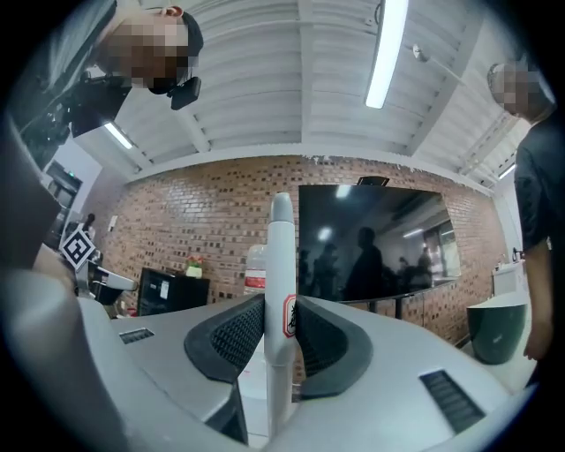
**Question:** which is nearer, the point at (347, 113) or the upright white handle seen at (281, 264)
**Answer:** That's the upright white handle seen at (281, 264).

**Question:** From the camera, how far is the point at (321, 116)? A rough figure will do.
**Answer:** It's about 5 ft away.

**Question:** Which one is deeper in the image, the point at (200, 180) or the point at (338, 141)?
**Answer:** I'd go with the point at (338, 141).

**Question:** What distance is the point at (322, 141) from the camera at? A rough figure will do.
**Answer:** Looks like 6 ft.

